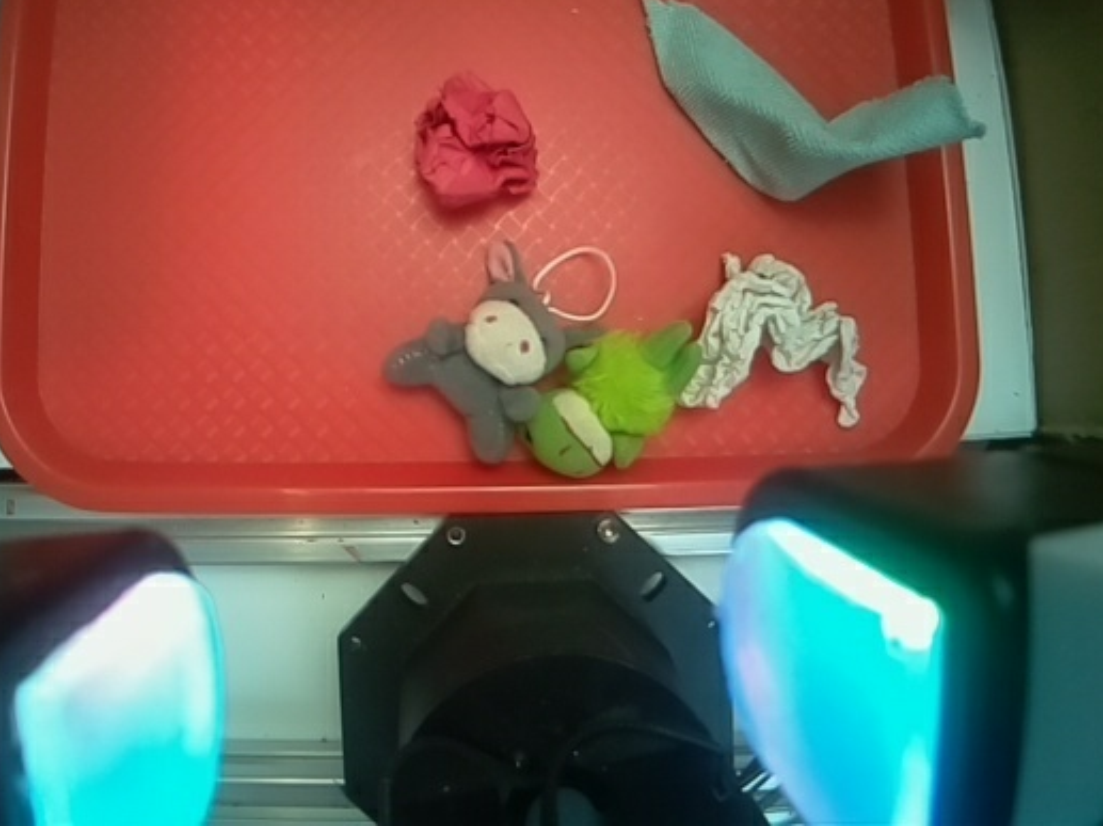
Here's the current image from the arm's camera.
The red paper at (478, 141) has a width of 46 mm.
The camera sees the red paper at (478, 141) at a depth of 261 mm.
